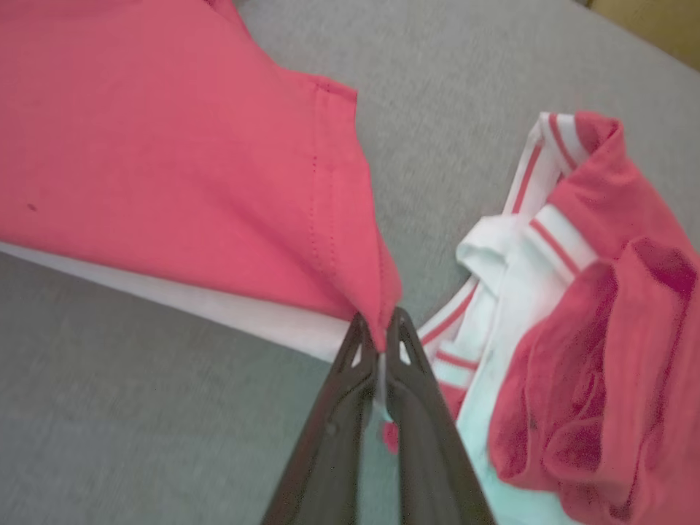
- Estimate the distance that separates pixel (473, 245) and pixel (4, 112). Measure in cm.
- 21.2 centimeters
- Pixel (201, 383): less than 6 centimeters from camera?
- no
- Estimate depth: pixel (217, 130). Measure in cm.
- 15.4 centimeters
